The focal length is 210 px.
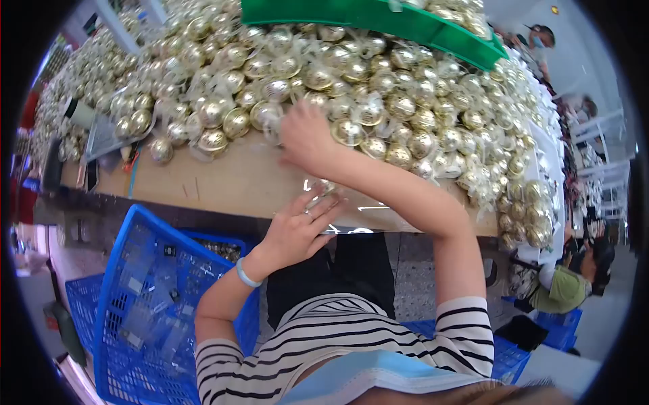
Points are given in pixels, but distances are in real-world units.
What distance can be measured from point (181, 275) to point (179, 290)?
68mm

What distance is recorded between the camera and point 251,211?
0.383 metres

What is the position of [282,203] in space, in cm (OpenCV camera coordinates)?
(-8.9, -0.1, 40.2)

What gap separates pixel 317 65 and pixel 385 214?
317 millimetres

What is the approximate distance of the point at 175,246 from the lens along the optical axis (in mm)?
674

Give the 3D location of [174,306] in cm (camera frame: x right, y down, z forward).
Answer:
(-64.6, 43.0, 61.6)

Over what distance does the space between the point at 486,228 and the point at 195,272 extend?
1143 mm

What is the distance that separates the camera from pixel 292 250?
0.320 meters

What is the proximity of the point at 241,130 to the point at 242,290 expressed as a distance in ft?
0.973

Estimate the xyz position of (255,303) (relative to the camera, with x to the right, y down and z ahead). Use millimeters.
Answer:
(-140, 195, 356)

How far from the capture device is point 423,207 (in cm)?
25.7

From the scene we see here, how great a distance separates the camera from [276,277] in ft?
2.112

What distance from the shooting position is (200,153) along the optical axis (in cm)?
36.5

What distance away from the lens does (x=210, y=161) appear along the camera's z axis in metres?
0.370

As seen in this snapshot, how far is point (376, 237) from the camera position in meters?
0.609

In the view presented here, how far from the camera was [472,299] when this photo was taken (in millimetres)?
199
